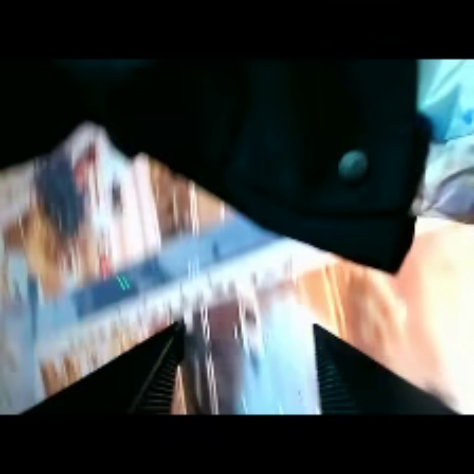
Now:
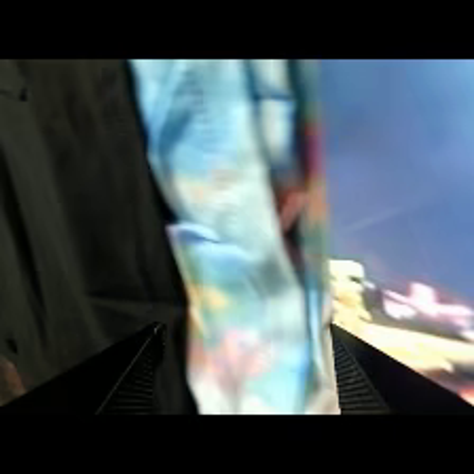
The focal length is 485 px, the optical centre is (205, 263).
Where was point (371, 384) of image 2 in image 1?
on the gripper
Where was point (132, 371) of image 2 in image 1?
on the gripper
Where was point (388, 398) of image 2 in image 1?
on the gripper
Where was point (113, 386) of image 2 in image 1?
on the gripper
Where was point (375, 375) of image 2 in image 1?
on the gripper
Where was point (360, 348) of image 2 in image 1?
on the gripper
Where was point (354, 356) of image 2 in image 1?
on the gripper
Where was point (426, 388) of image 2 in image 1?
on the gripper
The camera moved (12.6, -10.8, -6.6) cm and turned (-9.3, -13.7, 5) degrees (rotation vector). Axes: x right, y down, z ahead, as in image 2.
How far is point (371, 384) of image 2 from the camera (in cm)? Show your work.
Same point in image 1: it moves with the camera, so can't triangulate
Estimated depth ≈ 12.8 cm
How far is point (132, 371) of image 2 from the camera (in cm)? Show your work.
Same point in image 1: it moves with the camera, so can't triangulate
Estimated depth ≈ 13.0 cm
